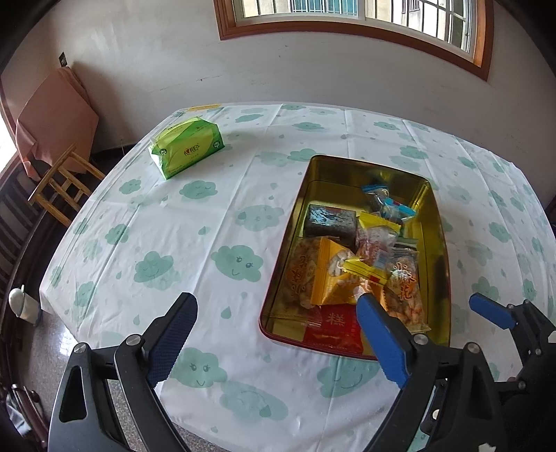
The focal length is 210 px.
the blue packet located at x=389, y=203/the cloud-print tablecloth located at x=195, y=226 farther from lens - The cloud-print tablecloth
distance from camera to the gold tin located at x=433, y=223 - 216 millimetres
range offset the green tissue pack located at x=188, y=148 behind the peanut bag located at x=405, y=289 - 173 millimetres
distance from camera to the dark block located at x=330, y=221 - 234 millimetres
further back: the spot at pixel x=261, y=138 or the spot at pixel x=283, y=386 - The spot at pixel x=261, y=138
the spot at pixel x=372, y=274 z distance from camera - 167 millimetres
